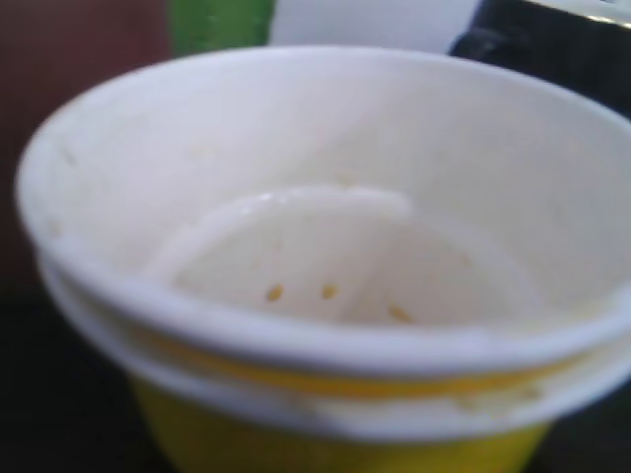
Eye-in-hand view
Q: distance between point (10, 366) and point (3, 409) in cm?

approximately 1 centimetre

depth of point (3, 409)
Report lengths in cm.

approximately 10 centimetres

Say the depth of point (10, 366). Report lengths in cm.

approximately 11 centimetres

